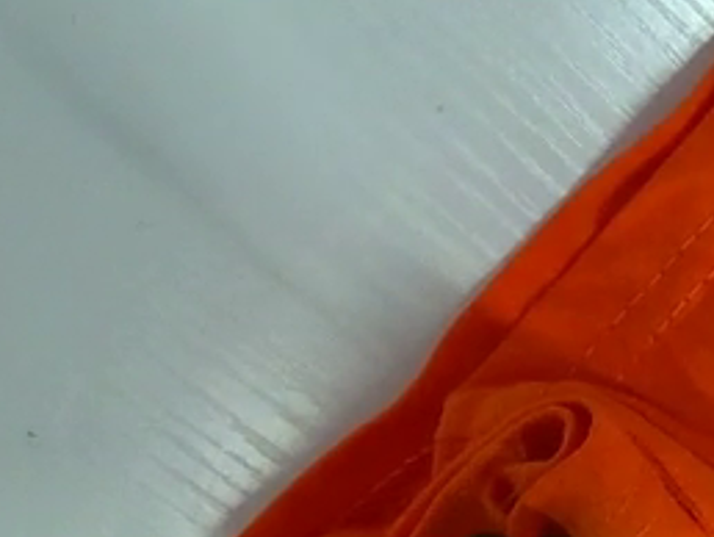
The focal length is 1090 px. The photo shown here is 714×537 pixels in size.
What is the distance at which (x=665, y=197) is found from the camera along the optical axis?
0.515 feet

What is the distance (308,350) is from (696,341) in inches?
2.34

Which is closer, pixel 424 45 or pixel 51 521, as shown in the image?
pixel 424 45

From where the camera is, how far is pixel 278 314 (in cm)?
17.0

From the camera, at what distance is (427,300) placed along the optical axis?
6.63 inches

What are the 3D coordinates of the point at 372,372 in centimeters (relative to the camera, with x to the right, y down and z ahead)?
(0.3, 1.6, 17.2)

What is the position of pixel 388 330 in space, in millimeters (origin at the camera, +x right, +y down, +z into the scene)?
(5, 10, 170)

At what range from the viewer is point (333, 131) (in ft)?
0.528

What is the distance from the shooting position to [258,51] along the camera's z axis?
6.22 inches

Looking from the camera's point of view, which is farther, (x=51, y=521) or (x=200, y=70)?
(x=51, y=521)

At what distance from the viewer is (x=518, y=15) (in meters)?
0.156

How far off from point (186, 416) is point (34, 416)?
22mm

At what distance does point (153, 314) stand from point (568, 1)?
0.247 feet

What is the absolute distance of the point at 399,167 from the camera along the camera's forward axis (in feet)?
0.532

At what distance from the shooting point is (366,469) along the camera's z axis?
173mm

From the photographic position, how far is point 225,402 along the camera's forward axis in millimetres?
174

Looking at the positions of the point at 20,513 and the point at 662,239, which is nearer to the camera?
the point at 662,239

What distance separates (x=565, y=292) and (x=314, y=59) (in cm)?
4.8

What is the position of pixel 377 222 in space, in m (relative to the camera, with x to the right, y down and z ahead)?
(0.003, -0.006, 0.165)

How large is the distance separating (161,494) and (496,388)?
57 mm

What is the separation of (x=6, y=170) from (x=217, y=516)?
0.199 feet
